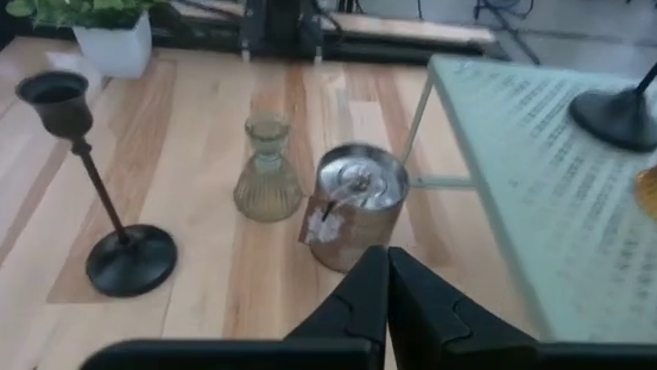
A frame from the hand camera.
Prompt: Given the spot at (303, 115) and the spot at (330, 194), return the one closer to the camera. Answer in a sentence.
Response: The spot at (330, 194) is closer to the camera.

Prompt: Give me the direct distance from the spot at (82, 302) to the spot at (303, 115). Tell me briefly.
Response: approx 31.3 cm

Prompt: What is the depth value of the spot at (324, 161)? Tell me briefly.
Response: About 31.8 cm from the camera.

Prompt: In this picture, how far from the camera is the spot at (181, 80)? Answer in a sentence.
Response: The camera is 53.1 cm from the spot at (181, 80).

